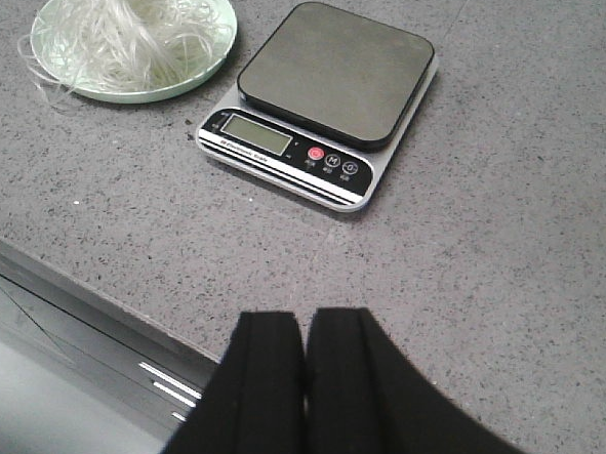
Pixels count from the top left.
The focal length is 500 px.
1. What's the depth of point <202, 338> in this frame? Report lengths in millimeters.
328mm
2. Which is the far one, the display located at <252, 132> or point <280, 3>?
point <280, 3>
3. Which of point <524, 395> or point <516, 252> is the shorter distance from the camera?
point <524, 395>
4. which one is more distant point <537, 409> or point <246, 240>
point <246, 240>
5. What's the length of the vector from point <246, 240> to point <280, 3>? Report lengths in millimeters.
292mm
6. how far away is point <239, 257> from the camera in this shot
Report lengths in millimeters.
361mm
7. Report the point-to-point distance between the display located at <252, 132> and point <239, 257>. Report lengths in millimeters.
104mm
